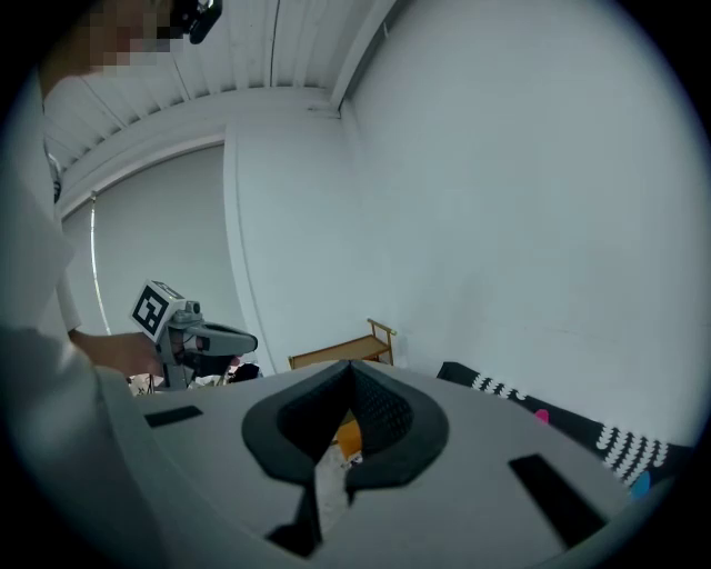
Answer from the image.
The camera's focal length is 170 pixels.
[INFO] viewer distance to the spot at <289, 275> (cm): 115.4
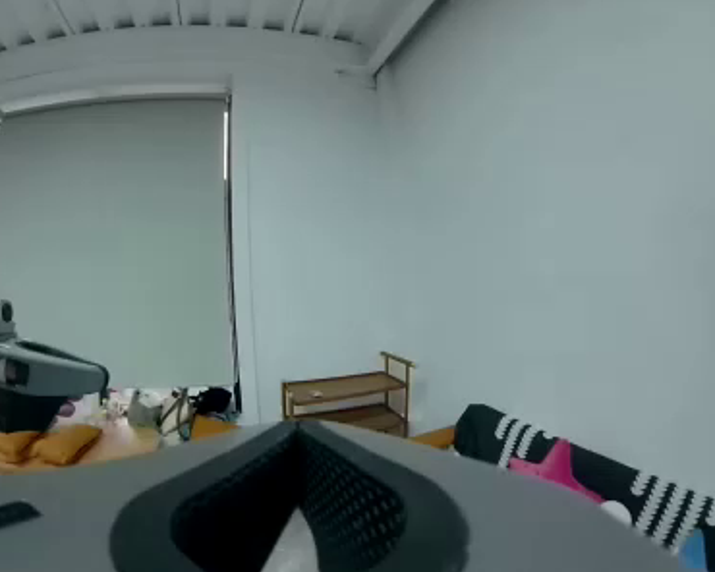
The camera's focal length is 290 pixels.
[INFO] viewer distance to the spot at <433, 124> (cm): 157.1
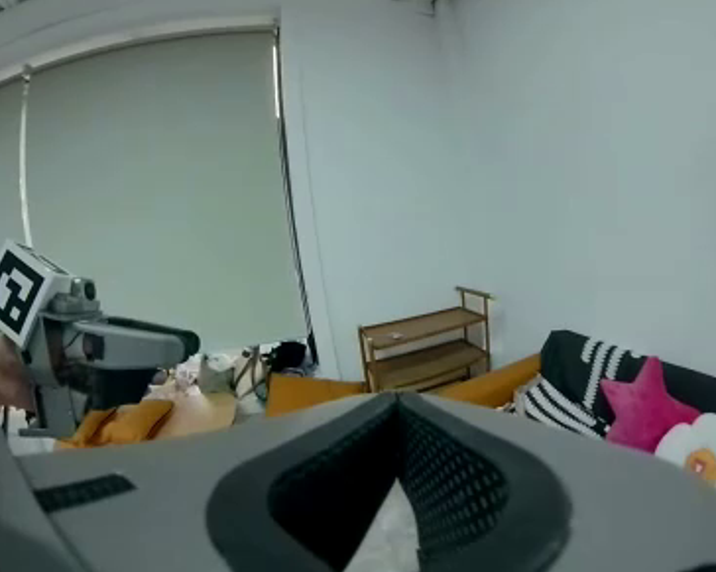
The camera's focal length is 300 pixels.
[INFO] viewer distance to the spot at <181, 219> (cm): 156.3
